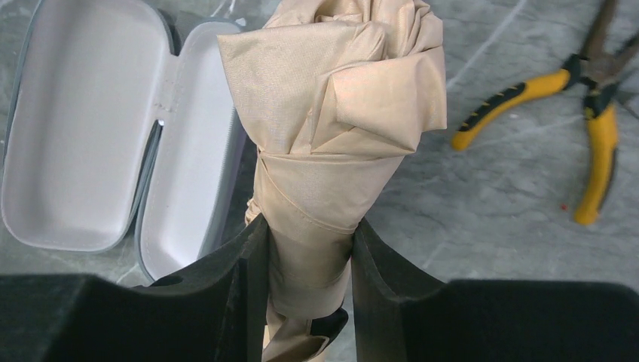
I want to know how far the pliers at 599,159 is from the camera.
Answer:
21.7 cm
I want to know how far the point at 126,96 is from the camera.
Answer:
24.0 cm
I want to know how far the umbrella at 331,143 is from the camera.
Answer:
10.2 cm
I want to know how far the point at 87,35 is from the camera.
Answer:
23.4 cm
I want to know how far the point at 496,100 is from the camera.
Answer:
21.3 cm
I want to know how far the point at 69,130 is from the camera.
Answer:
24.6 cm
